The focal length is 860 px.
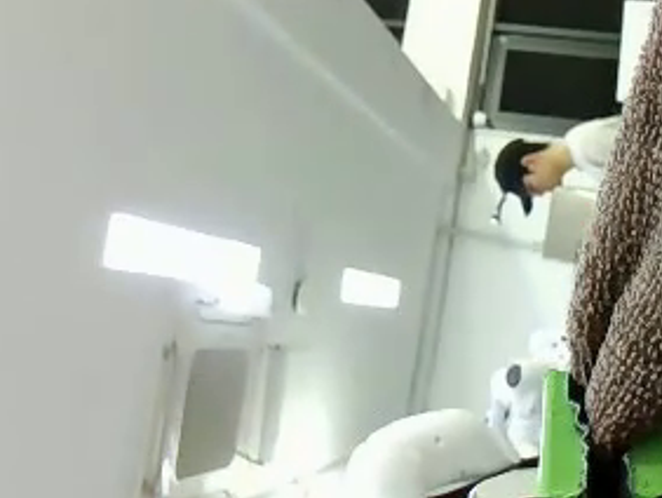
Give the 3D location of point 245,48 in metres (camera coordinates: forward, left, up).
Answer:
(3.093, 0.325, 0.732)

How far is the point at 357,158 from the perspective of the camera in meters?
4.172

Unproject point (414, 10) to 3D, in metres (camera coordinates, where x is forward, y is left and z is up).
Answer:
(5.231, -0.510, 1.497)

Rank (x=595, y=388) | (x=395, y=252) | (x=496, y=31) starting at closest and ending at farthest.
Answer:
(x=595, y=388), (x=395, y=252), (x=496, y=31)

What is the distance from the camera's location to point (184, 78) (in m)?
2.758

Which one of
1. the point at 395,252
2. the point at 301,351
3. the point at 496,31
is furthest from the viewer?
the point at 496,31

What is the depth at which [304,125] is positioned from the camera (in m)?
3.609

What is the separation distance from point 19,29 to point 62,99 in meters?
0.250

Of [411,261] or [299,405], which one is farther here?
[411,261]

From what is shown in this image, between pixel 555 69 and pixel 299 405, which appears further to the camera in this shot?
pixel 555 69

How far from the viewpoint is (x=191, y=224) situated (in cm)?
292.3

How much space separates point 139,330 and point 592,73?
3713 mm

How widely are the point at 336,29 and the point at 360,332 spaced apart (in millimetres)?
1580

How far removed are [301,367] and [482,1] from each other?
8.912 ft

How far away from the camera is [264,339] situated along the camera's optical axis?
11.457ft

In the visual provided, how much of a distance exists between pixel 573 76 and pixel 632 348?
552.7 cm

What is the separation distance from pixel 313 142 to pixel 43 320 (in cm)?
174.5

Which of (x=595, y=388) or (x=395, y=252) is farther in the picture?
(x=395, y=252)

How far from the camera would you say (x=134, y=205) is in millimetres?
2614

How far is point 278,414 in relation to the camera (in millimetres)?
3686

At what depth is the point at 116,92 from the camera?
245.7 cm

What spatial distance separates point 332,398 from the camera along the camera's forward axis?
4.190 m

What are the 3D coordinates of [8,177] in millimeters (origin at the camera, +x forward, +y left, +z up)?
(2086, 827, 168)
